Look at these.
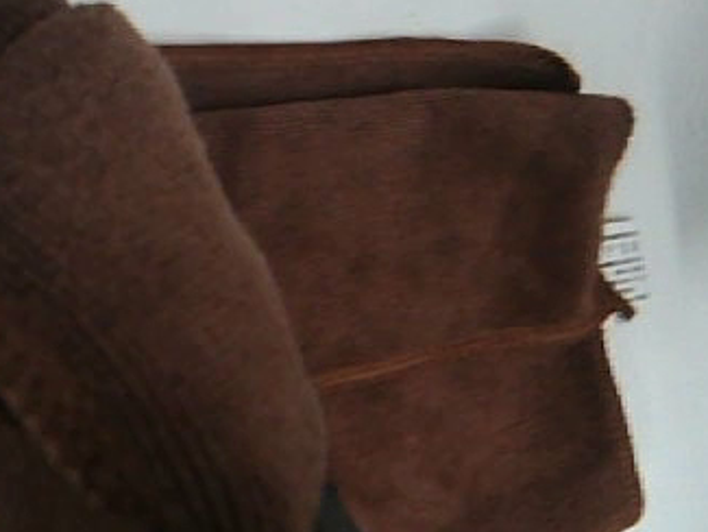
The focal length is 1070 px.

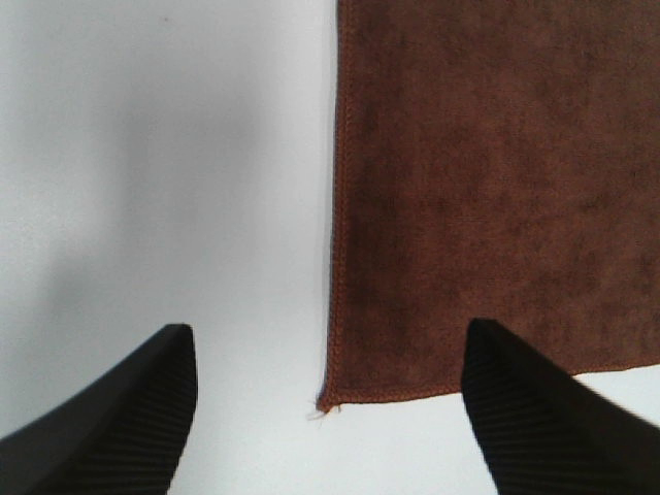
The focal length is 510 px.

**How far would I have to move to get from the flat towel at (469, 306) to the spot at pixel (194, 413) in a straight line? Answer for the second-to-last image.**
~7.8 in

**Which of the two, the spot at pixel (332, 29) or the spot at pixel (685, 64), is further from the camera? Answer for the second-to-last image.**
Looks like the spot at pixel (685, 64).

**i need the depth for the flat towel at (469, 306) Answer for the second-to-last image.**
I'd estimate 11.3 in.

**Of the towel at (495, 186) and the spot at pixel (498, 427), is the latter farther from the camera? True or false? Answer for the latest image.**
False

